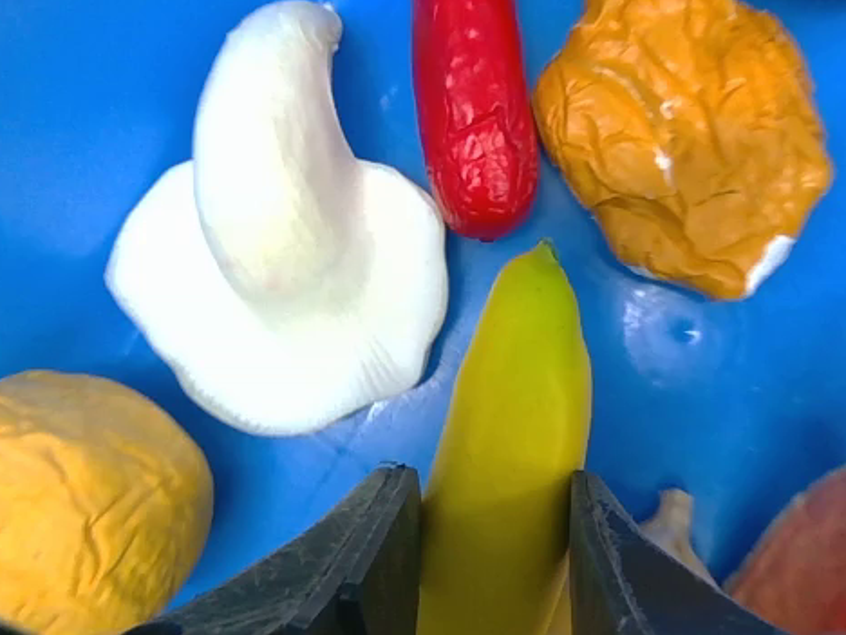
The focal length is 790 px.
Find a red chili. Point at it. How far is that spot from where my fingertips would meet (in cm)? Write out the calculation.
Where the fingertips would meet: at (493, 485), depth ≈ 14.9 cm
Red chili: at (467, 49), depth ≈ 16.9 cm
Ahead = object depth − fingertip depth = 16.9 − 14.9 = 2.0 cm
Right of the fingertips ≈ -0.6 cm
Down from the fingertips ≈ -9.2 cm
Total distance = √(ahead² + right² + down²) = √(2.0² + (-0.6)² + (-9.2)²) = 9.4 cm
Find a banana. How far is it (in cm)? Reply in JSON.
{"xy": [521, 402], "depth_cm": 14.0}
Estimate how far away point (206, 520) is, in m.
0.186
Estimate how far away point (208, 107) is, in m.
0.157
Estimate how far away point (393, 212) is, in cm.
18.2
